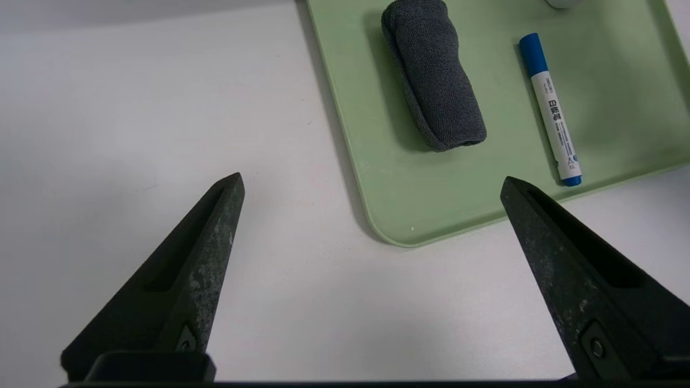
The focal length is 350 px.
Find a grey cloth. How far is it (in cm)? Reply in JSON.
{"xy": [418, 27], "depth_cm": 26.6}
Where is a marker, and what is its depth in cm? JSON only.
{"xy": [530, 44], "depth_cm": 31.7}
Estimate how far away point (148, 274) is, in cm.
7.8
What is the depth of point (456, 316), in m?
0.278
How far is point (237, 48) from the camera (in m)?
0.277
